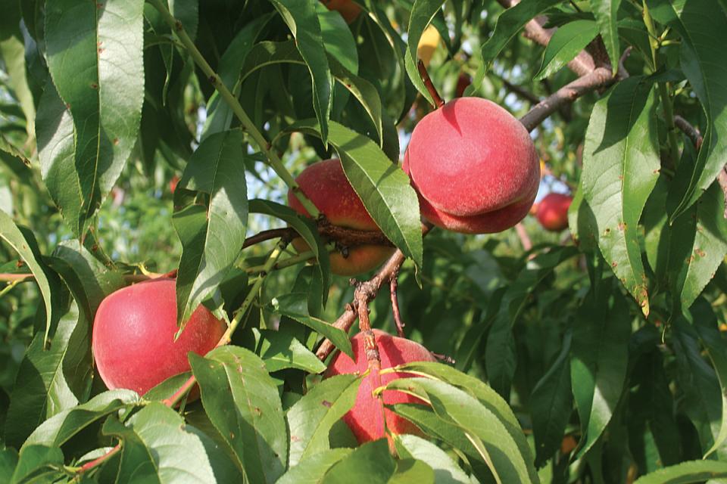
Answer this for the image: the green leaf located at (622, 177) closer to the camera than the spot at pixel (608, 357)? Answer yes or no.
Yes
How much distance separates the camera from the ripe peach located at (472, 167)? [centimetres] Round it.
62
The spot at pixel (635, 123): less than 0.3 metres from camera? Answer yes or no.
No
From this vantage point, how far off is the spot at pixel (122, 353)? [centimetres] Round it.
59
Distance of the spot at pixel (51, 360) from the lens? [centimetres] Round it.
63
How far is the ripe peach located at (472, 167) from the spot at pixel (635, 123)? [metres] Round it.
0.09
